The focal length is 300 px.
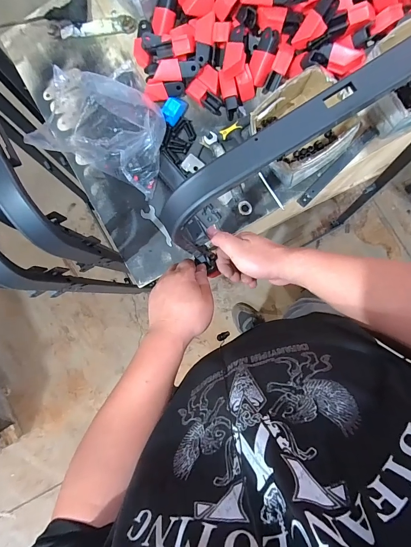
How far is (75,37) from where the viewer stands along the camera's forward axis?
24.56 inches

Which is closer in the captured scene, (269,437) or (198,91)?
(269,437)

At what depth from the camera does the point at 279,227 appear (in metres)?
1.352

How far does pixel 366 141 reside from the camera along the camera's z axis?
21.72 inches

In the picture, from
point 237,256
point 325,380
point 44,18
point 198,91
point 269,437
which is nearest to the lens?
point 269,437

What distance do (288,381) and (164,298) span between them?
194 millimetres

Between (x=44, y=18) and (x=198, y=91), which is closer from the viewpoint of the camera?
(x=198, y=91)

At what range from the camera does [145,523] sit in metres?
0.223

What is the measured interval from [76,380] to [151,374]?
1.285 m

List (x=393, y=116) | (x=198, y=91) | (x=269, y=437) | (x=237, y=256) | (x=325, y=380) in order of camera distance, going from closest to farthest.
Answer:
(x=269, y=437), (x=325, y=380), (x=237, y=256), (x=393, y=116), (x=198, y=91)

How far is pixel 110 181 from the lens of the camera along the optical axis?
0.632m

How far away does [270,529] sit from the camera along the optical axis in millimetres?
196

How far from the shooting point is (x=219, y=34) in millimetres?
545

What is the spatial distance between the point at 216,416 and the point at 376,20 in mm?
710

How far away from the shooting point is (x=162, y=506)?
0.231 m

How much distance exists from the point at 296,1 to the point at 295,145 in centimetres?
45.7

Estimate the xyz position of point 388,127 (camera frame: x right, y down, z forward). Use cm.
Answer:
(32.6, -26.0, 53.3)

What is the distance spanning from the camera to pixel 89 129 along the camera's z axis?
0.628 m

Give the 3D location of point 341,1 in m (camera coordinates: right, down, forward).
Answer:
(0.240, -0.481, 0.527)

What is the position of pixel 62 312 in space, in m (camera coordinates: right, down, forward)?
(-0.702, 0.192, 1.464)

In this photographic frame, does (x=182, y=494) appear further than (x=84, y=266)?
No

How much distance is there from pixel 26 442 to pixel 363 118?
1880 mm

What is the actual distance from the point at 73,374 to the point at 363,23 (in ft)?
5.274
